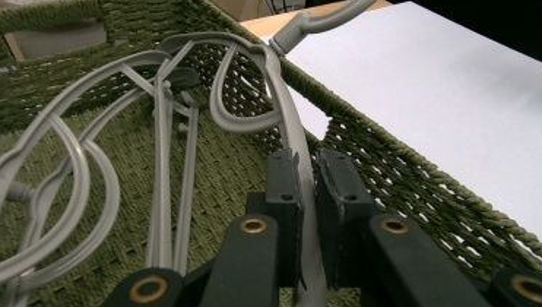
Check whether the spot at pixel [361, 236] lies at a greater depth than the spot at pixel [95, 98].
(a) No (b) Yes
a
The spot at pixel [339, 237]: more than 6 centimetres from the lens or not?
(a) Yes (b) No
a
Please tell me whether the spot at pixel [339, 304] or the spot at pixel [97, 120] is farther from the camera.
(a) the spot at pixel [97, 120] (b) the spot at pixel [339, 304]
a
Which one is more distant from the lens: the spot at pixel [247, 225] or the spot at pixel [402, 65]?
(a) the spot at pixel [247, 225] (b) the spot at pixel [402, 65]
b
